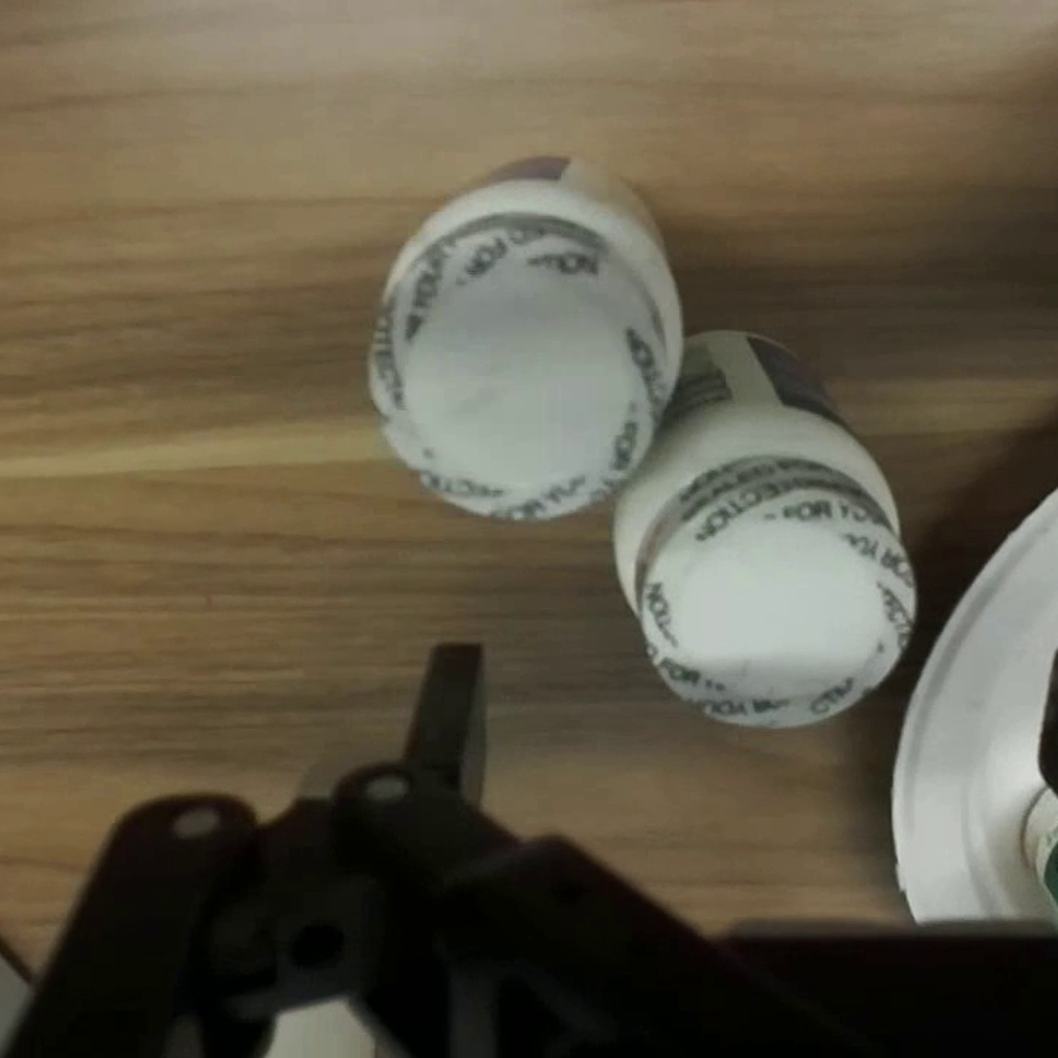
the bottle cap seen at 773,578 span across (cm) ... 3.8
